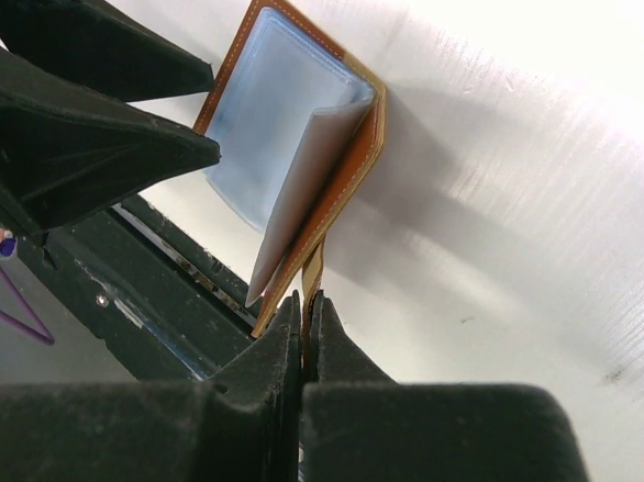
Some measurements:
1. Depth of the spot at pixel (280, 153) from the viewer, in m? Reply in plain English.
The spot at pixel (280, 153) sits about 0.221 m away.
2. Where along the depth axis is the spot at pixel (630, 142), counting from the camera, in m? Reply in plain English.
Roughly 0.154 m.
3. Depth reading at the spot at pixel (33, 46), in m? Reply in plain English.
The depth is 0.176 m.
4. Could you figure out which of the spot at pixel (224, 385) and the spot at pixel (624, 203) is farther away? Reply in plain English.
I think the spot at pixel (624, 203).
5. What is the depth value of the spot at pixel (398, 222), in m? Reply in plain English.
The camera is 0.209 m from the spot at pixel (398, 222).
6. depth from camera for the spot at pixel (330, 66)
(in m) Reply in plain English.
Approximately 0.200 m.
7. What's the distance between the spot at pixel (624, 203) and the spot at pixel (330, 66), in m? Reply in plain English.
My estimate is 0.135 m.
